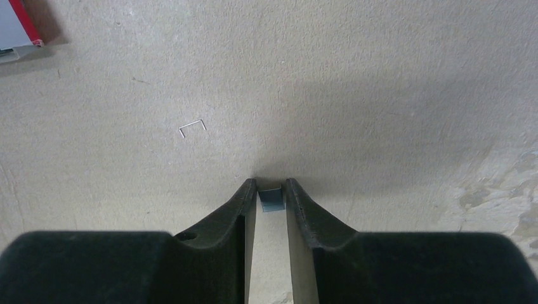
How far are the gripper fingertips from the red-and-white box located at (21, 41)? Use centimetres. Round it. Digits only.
13
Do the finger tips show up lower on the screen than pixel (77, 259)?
no
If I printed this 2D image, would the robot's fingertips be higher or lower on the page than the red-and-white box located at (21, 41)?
lower
